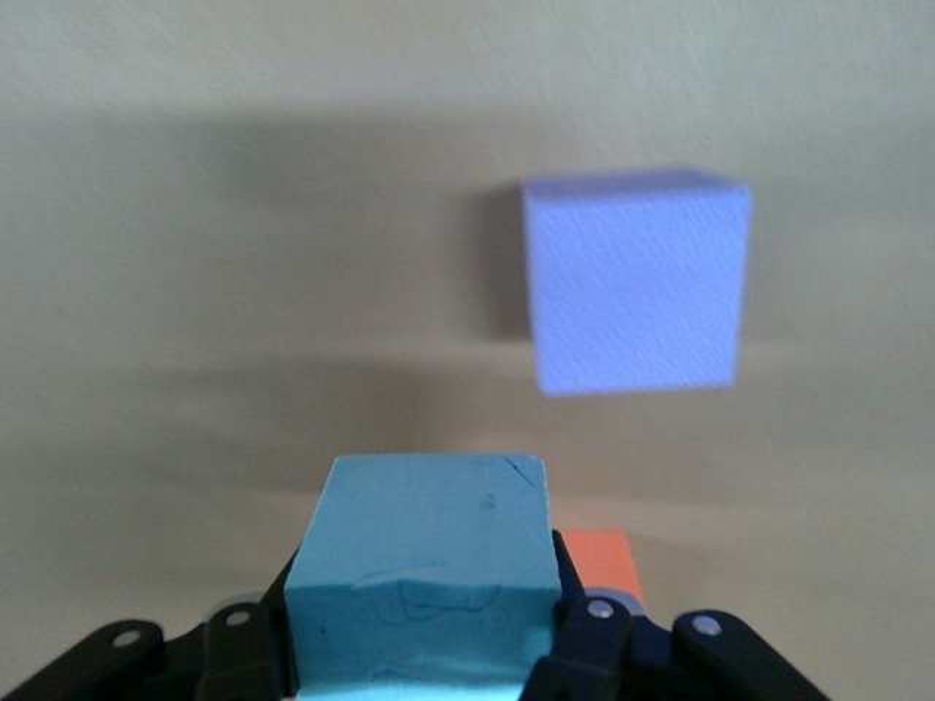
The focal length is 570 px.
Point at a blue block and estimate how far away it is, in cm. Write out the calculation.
Location: (637, 254)
Edges: (529, 288), (743, 275)
Size in the image = √((743 - 529)² + (288 - 275)²) = 214 px
Actual size ≈ 5.9 cm
Depth = focal length × actual size / size in the image = 570 × 5.9 / 214 = 15.7 cm
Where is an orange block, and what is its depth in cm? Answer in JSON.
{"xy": [602, 555], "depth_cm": 27.5}
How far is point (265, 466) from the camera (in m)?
0.276
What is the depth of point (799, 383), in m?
0.242
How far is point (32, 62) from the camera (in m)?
0.203
